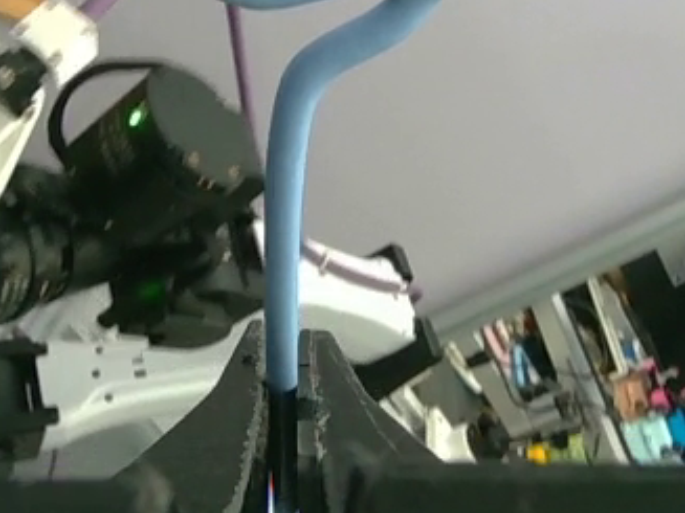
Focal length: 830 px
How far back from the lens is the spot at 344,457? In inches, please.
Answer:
Roughly 3.3 in.
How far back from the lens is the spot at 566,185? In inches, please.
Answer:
Roughly 30.1 in.
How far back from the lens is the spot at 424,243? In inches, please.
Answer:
Roughly 31.7 in.
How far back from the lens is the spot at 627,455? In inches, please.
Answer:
Roughly 35.4 in.
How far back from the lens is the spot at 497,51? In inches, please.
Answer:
Roughly 28.1 in.
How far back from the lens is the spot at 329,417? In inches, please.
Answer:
Roughly 3.9 in.
